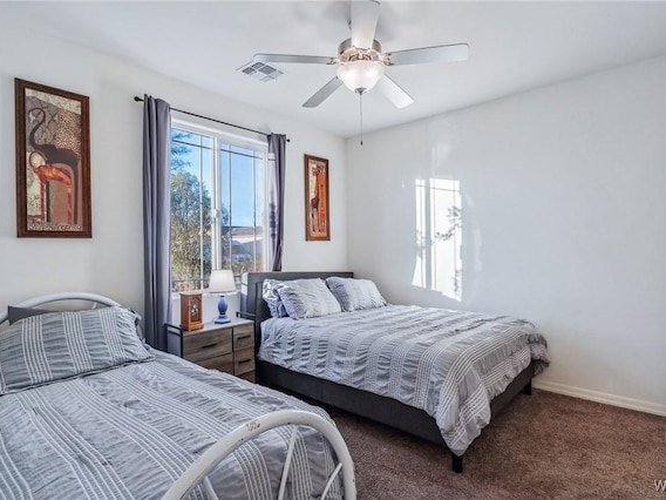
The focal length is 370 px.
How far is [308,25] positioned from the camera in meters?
2.40

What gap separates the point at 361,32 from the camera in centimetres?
204

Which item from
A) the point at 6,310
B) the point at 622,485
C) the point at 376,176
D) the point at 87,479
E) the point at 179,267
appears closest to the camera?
the point at 87,479

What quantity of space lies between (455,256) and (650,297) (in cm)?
162

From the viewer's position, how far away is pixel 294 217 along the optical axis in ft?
14.0

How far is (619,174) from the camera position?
2923mm

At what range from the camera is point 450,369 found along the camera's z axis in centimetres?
214

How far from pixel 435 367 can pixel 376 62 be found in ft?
6.03

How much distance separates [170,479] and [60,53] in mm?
2901

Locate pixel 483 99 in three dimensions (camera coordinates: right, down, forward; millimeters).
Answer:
(1478, -1473, 3561)

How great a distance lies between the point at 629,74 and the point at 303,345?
3404 millimetres

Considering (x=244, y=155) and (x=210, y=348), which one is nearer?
(x=210, y=348)

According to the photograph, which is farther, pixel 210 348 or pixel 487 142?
pixel 487 142

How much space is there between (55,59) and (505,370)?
3768 millimetres

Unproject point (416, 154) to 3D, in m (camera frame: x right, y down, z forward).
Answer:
(0.97, -1.10, 4.21)

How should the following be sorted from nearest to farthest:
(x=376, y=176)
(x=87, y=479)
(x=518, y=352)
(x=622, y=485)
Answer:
(x=87, y=479)
(x=622, y=485)
(x=518, y=352)
(x=376, y=176)

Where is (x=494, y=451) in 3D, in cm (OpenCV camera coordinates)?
(102, 127, 229)

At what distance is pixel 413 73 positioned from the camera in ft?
9.96

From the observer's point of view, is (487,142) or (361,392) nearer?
(361,392)

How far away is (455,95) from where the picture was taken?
137 inches

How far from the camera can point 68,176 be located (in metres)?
2.61

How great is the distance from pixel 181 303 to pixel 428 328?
1.96 meters

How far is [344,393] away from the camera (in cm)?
266
